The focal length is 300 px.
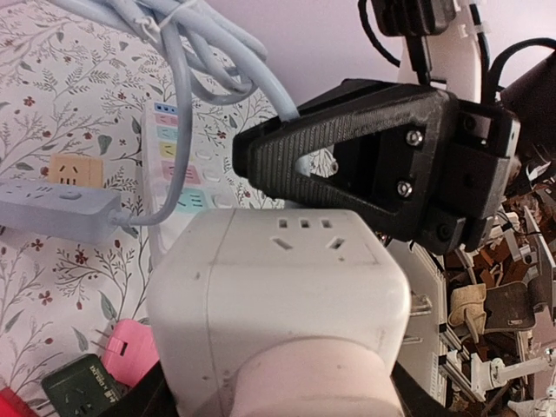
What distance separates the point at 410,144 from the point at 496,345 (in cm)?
348.1

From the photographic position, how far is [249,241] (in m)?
0.072

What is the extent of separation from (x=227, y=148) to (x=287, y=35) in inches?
14.97

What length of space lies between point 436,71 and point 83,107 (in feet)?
1.329

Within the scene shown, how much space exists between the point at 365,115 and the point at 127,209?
30.8 cm

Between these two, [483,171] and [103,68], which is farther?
[103,68]

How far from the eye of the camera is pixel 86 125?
1.067 ft

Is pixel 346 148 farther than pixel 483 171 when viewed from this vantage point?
Yes

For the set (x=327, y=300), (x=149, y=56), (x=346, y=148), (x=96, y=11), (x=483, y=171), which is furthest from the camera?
(x=149, y=56)

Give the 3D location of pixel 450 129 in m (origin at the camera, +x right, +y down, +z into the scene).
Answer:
(0.072, -0.031, 0.105)

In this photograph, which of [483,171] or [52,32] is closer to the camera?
[483,171]

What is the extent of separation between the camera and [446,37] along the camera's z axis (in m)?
0.107

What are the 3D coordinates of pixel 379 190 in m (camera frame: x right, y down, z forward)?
(0.045, -0.006, 0.123)

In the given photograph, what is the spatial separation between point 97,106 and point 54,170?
0.544ft

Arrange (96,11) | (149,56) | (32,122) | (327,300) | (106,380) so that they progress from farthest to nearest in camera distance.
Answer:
1. (149,56)
2. (32,122)
3. (106,380)
4. (96,11)
5. (327,300)

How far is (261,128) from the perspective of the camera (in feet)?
0.330

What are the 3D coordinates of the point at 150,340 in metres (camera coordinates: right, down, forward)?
(-0.125, 0.137, 0.259)

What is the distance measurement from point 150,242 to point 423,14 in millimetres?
334

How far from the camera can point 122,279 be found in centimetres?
28.3

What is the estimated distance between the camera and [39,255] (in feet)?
0.751

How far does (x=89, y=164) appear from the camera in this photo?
254 millimetres

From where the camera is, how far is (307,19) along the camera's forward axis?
612mm

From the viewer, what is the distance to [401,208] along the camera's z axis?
114 millimetres
